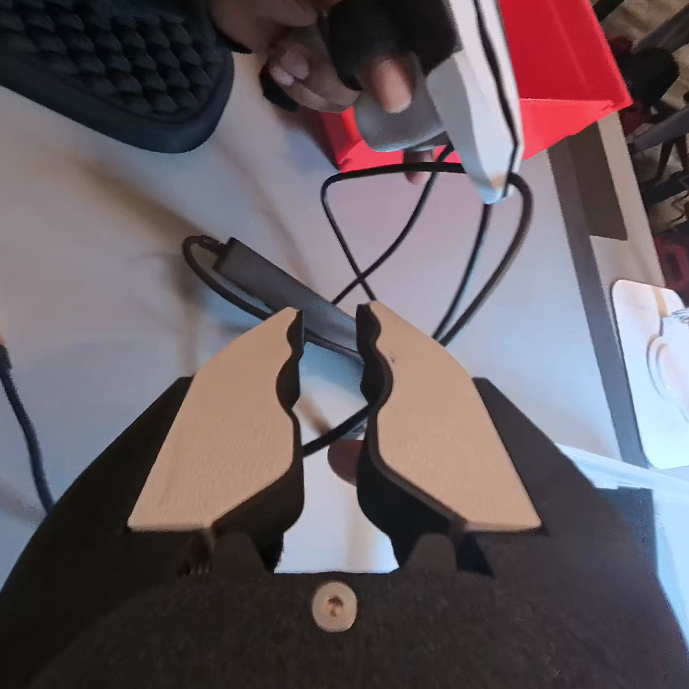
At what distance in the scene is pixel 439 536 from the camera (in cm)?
6.1

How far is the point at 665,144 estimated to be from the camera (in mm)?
2093

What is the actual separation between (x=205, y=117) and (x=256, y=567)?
292 millimetres

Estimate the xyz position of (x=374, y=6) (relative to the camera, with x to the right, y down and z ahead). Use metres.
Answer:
(0.011, -0.122, 0.136)

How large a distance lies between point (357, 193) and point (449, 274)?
11.4 cm

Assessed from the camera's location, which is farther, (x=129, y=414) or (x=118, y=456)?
(x=129, y=414)

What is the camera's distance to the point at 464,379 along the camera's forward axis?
0.309 feet

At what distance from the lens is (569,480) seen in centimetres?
7.2

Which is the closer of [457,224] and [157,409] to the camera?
[157,409]

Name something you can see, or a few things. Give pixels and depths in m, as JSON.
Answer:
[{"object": "grey table", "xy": [84, 225], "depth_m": 0.229}]

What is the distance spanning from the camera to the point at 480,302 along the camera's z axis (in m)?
0.23

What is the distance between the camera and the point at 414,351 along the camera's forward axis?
104 millimetres

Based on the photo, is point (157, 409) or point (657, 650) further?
point (157, 409)

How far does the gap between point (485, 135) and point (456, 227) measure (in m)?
0.24

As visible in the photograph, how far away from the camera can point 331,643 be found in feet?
0.15

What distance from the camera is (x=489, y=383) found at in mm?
94

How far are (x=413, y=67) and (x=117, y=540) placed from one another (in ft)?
0.57

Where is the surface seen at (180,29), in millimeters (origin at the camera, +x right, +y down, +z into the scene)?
(-113, -218, 257)
